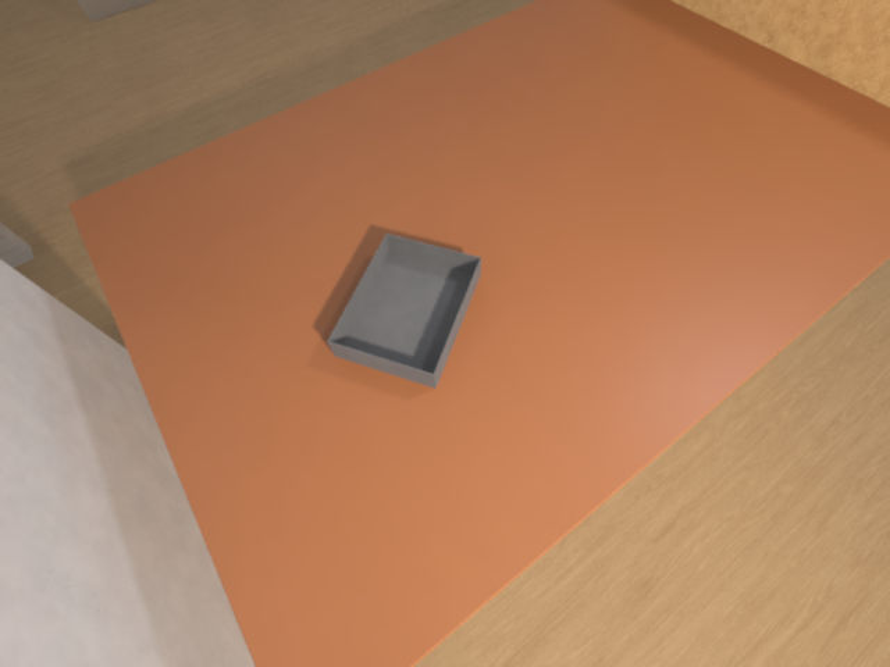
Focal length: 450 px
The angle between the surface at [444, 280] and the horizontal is 0°.
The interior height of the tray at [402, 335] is 1.6in.
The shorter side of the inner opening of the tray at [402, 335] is 5.7in.
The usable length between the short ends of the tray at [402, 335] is 7.6in.
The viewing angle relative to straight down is 30°.
